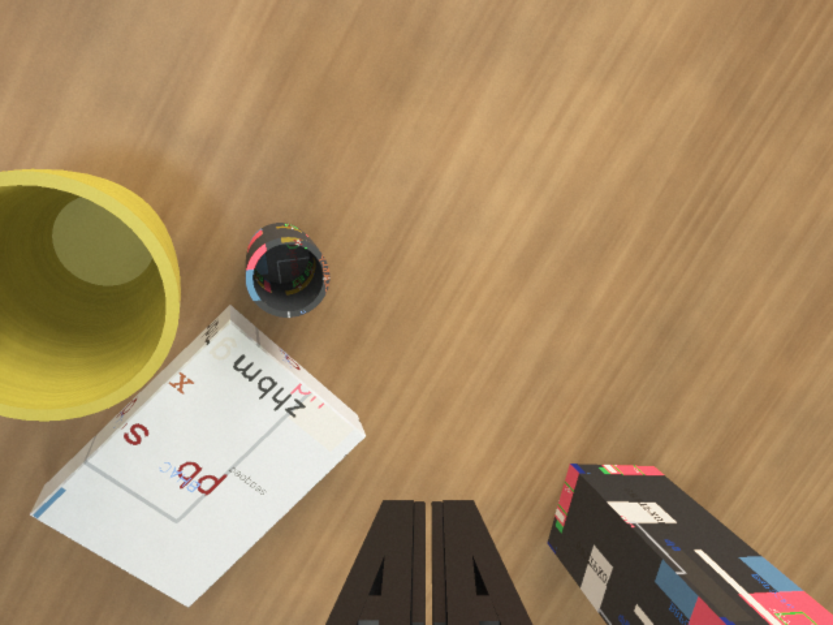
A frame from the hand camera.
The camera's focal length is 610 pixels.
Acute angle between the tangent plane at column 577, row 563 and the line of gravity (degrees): 0
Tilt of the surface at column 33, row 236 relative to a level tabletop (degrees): 79
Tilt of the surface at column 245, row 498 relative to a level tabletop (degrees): 0
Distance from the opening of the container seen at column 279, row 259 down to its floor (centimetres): 4
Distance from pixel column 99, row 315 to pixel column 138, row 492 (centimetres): 8
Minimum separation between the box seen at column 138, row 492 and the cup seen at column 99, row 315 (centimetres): 3
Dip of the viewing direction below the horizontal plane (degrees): 66
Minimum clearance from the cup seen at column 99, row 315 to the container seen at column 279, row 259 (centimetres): 2
